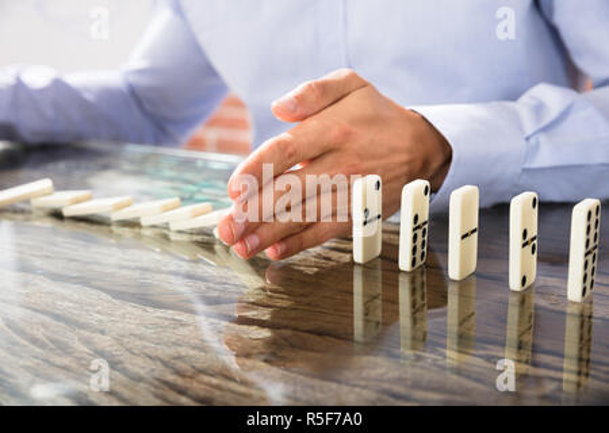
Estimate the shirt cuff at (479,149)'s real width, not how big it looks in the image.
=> 0.071 m
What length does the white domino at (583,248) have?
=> 0.055 m
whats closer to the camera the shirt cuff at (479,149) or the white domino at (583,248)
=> The white domino
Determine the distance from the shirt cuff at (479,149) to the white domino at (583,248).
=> 0.171 m
